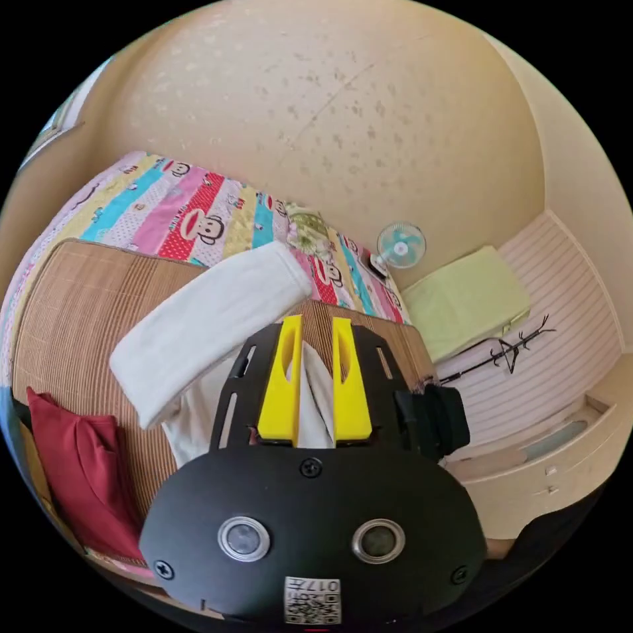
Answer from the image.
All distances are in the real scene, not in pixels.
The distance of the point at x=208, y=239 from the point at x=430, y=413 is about 140.4 centimetres.
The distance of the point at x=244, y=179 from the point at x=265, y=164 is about 17.8 centimetres.
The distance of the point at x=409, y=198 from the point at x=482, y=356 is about 228.3 centimetres.
